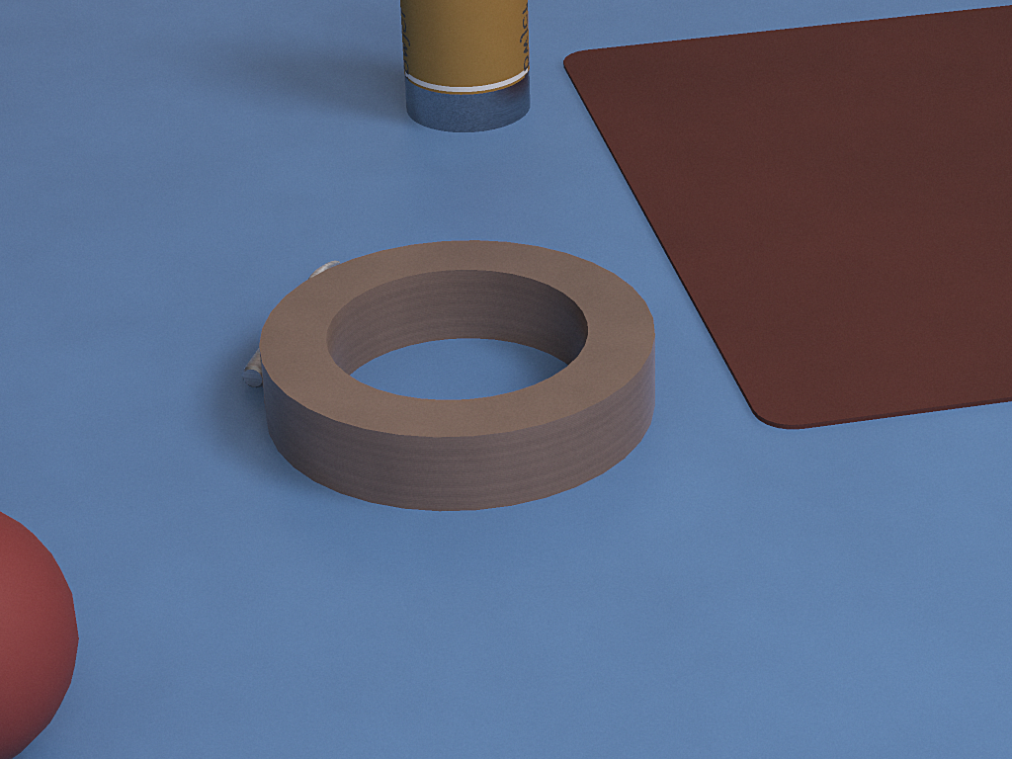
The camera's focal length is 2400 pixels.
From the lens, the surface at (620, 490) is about 664 mm away.
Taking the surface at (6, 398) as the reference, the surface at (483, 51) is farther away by 136 mm.
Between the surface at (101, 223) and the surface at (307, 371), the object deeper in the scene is the surface at (101, 223).
